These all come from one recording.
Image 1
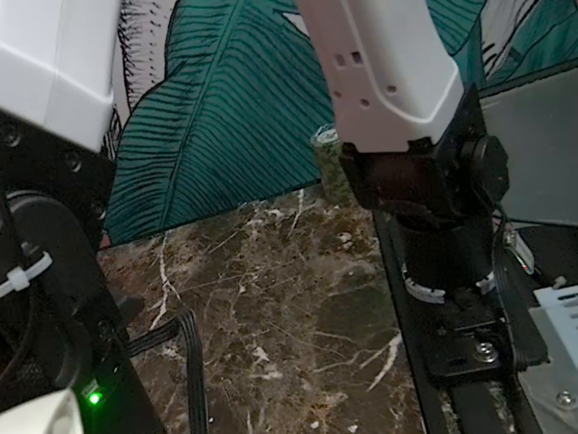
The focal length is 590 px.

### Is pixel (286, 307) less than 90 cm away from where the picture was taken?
yes

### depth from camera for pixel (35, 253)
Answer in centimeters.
around 15.3 cm

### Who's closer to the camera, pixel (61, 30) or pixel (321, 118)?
pixel (61, 30)

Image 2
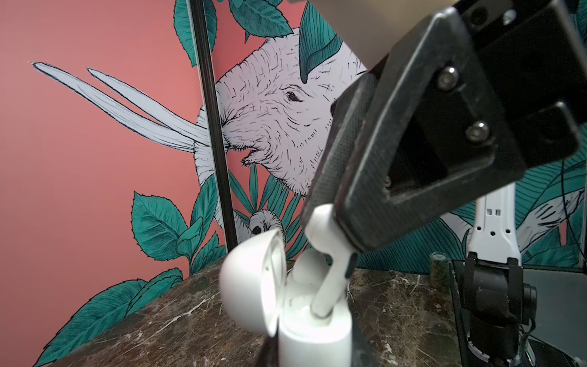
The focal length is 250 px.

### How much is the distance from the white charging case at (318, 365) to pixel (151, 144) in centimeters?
around 85.0 cm

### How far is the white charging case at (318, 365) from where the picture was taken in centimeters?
around 6.1 cm

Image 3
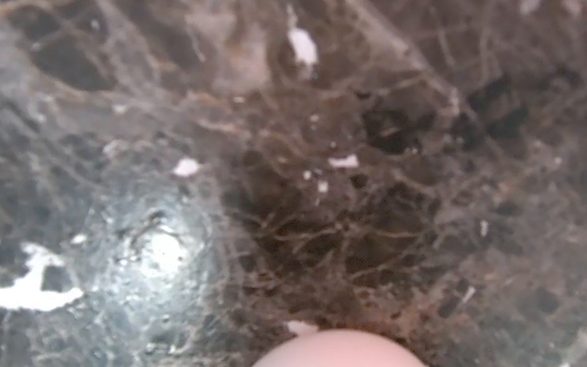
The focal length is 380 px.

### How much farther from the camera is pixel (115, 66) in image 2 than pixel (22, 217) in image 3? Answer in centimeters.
63.4 cm

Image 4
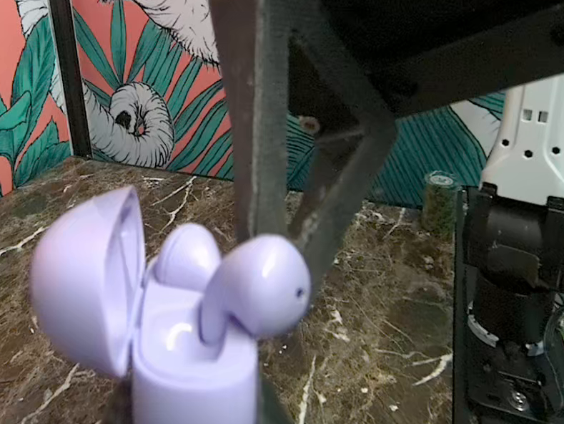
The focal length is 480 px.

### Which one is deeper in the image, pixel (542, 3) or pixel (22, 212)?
pixel (22, 212)

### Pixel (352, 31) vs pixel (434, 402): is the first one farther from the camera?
no

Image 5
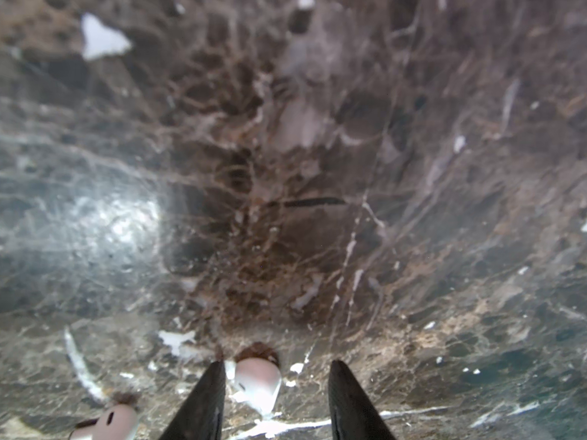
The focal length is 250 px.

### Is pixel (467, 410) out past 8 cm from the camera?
yes

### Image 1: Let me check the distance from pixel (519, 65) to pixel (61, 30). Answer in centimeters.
around 67.7 cm

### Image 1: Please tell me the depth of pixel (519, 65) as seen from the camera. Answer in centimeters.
around 76.3 cm

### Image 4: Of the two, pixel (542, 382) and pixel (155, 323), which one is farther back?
pixel (542, 382)

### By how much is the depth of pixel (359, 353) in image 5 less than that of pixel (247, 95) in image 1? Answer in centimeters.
64.2 cm

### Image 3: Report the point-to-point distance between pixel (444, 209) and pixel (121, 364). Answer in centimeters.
around 7.8 cm

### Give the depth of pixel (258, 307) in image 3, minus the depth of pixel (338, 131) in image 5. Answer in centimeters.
2.0 cm

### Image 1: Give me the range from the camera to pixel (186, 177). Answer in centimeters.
around 79.0 cm

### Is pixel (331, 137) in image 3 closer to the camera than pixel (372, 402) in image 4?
yes

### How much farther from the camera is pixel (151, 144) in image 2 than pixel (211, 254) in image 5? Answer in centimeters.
71.6 cm

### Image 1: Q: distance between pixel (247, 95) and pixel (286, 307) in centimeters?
around 30.2 cm

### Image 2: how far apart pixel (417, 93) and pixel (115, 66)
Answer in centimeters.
around 84.8 cm

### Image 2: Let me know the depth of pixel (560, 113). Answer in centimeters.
around 8.1 cm

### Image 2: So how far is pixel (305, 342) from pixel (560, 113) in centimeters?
around 10.8 cm

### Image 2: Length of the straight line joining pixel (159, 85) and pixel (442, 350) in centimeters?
around 94.2 cm

